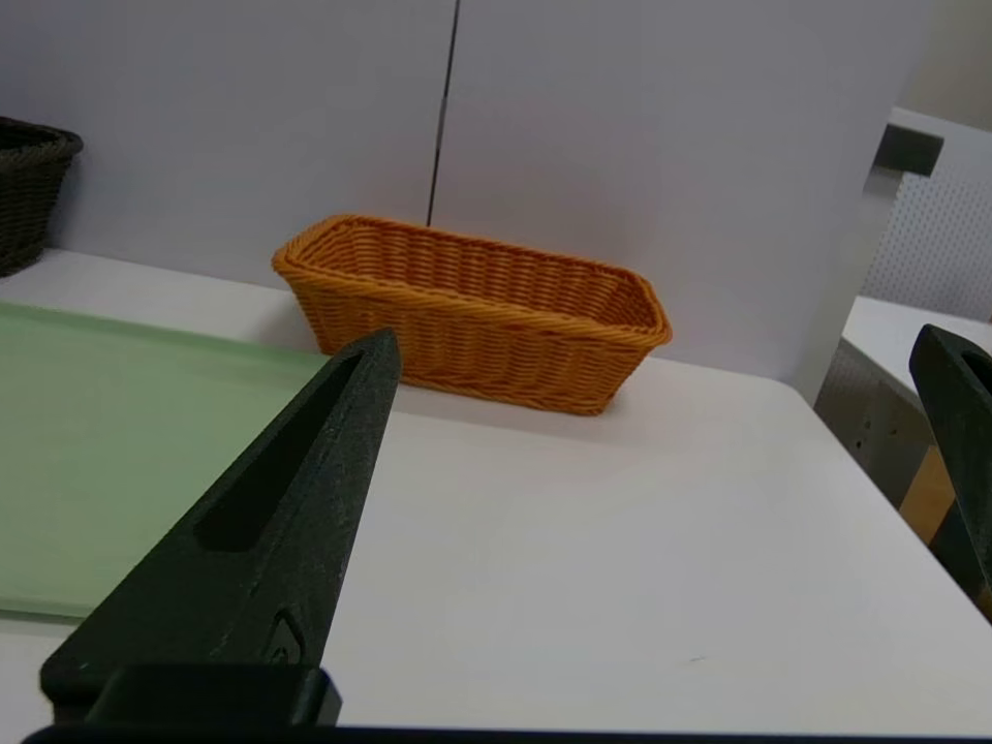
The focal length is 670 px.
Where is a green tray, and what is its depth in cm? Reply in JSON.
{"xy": [96, 411], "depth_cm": 38.9}
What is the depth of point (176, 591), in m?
0.066
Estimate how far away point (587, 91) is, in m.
0.591
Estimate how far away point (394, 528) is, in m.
0.356
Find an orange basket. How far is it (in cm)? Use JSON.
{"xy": [528, 327], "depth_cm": 47.1}
